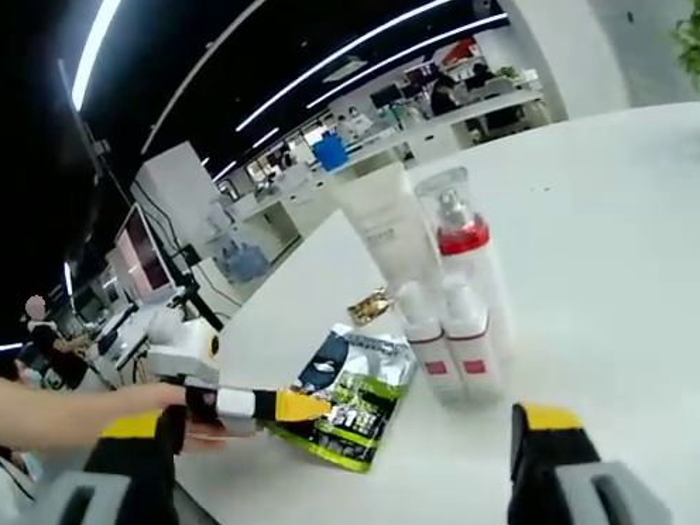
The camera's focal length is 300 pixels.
Of point <439, 44> and the white tube @ <383, 226>, the one farther from the camera is point <439, 44>.
Comparing how far the sachet @ <350, 404> and the red collar @ <456, 247> are from the camera, the farther is the sachet.
Out of point <474, 103> and point <242, 356>, the one further from the camera is point <474, 103>.
The camera sees point <131, 177> at a depth of 3.93 m.
